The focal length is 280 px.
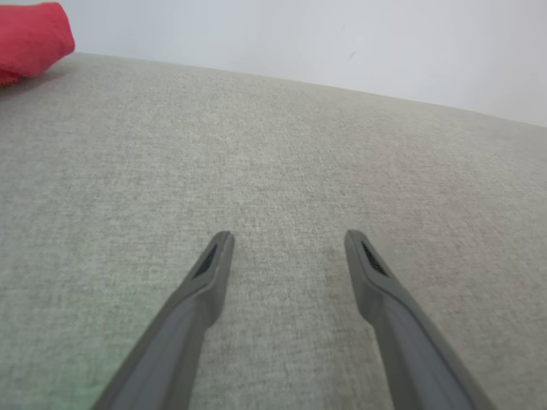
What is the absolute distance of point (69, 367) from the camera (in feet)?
0.234

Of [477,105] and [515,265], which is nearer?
[515,265]

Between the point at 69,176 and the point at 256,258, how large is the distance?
8.4 cm

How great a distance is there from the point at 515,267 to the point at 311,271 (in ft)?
0.337

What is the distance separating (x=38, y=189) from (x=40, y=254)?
33 millimetres

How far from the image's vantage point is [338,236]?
0.118 meters

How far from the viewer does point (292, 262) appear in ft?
0.345

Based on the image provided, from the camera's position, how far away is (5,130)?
0.130 m

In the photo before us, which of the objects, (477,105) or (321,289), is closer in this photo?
(321,289)

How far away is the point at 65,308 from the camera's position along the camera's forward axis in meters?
0.080

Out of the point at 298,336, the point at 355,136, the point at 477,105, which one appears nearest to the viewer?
the point at 298,336

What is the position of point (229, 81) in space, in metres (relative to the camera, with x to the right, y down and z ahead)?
(-0.035, -0.100, 0.226)

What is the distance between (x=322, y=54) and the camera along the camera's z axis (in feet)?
1.569

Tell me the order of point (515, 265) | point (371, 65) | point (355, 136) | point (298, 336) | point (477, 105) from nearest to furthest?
point (298, 336) < point (515, 265) < point (355, 136) < point (371, 65) < point (477, 105)

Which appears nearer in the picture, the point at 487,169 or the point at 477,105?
the point at 487,169

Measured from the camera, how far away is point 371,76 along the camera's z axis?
52.0 cm

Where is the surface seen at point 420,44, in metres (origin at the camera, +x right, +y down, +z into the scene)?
(0.270, -0.295, 0.492)

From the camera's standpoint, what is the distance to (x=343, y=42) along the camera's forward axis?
46.9 cm

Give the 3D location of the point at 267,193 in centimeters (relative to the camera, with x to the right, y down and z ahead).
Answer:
(-0.2, -0.5, 12.9)

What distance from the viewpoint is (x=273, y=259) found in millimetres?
104

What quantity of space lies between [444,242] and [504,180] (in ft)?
0.348

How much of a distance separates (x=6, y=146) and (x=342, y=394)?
164 millimetres
